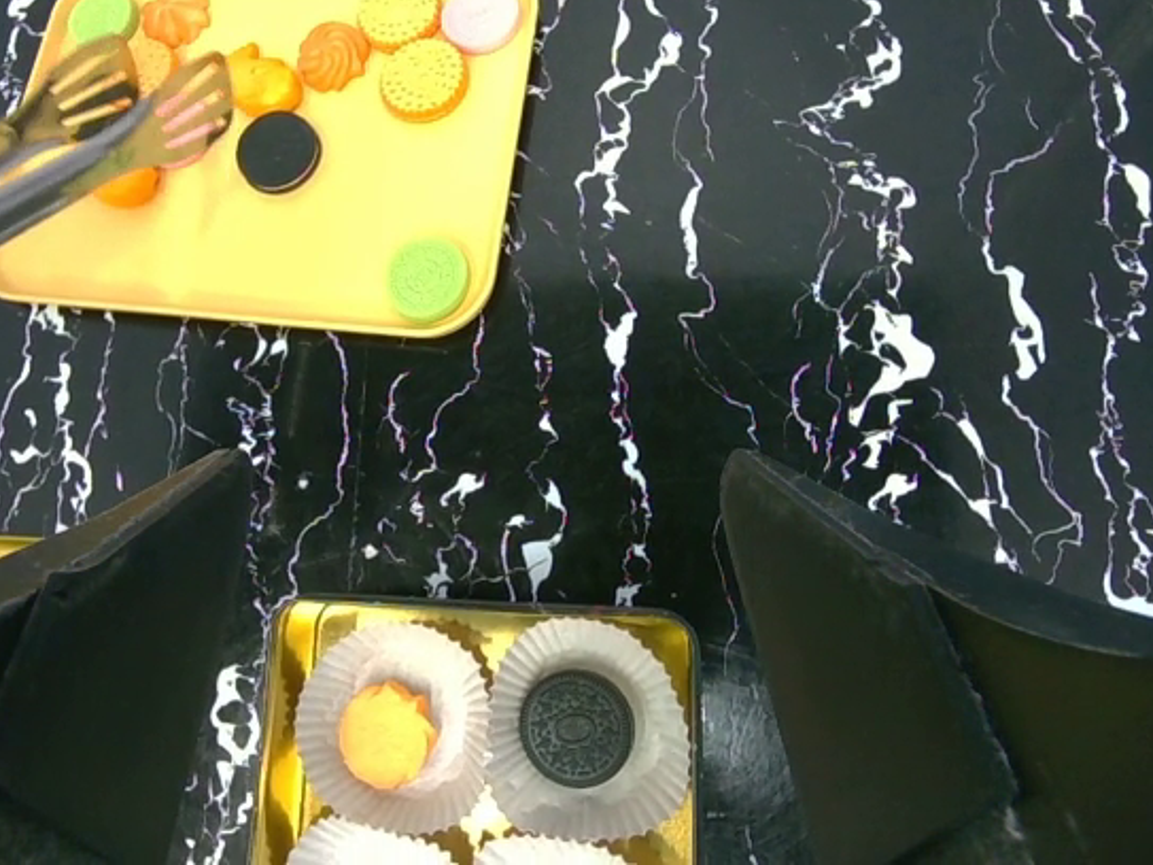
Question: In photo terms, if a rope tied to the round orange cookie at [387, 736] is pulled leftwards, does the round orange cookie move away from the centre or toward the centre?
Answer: away from the centre

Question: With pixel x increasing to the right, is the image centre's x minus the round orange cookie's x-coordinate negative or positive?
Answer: positive

